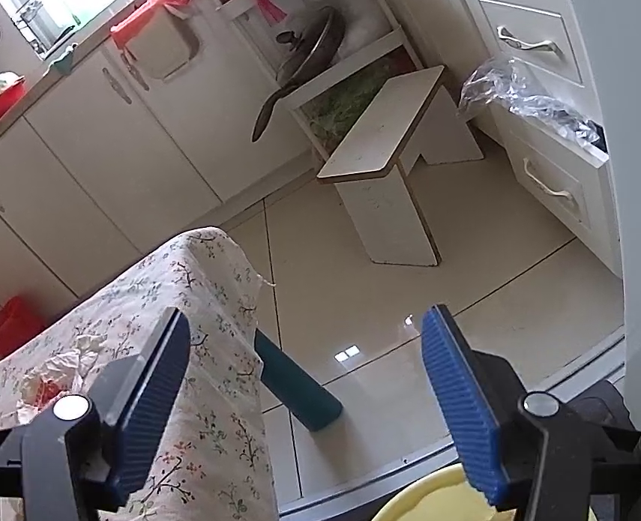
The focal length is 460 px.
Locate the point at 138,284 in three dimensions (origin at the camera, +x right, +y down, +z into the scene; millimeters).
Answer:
(-233, 35, 562)

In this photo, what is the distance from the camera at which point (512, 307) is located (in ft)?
2.466

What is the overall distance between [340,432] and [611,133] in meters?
0.670

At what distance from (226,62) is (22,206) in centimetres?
89.3

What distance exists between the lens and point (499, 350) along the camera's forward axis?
2.332 feet

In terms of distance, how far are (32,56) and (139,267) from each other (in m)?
1.604

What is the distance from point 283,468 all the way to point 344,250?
0.545 meters

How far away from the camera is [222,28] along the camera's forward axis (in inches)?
46.18

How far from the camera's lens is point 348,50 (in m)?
1.059

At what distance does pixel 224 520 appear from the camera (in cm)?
30.8

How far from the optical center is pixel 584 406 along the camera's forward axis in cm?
54.2

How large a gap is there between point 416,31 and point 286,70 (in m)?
0.344

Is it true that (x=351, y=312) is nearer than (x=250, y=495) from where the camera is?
No

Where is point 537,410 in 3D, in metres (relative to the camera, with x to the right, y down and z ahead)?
(0.040, 0.029, 0.076)

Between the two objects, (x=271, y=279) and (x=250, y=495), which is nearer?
(x=250, y=495)

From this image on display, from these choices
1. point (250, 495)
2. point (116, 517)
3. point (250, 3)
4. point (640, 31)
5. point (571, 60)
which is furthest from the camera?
point (250, 3)

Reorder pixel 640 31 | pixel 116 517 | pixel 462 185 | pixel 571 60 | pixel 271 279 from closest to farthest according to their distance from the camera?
1. pixel 640 31
2. pixel 116 517
3. pixel 571 60
4. pixel 462 185
5. pixel 271 279

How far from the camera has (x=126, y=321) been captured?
1.666ft

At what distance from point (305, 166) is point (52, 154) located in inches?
33.55

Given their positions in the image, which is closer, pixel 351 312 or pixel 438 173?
pixel 351 312

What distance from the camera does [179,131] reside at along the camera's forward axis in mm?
1341

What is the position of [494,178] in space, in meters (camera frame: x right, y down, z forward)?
(0.401, -0.179, 0.994)

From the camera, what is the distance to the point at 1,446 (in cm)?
6.8
